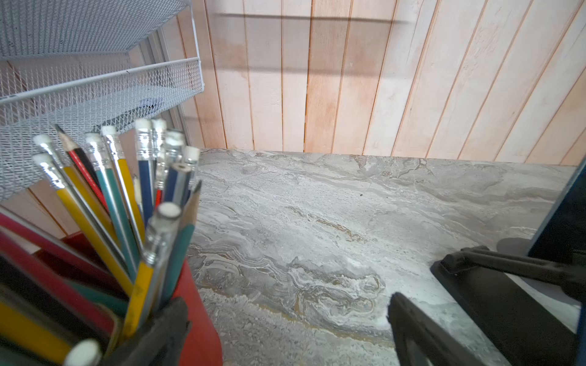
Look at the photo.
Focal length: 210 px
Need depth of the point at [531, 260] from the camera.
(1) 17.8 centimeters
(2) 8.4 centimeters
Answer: 1
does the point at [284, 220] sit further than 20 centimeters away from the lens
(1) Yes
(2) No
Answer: 1
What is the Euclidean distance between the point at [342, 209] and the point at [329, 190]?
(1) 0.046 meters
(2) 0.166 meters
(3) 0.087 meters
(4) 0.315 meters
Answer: 1
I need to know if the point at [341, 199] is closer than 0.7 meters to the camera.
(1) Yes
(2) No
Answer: 1
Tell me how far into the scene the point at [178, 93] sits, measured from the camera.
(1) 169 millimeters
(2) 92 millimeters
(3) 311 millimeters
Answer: 3
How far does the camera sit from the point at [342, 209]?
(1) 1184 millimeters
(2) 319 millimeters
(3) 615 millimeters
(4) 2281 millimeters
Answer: 2
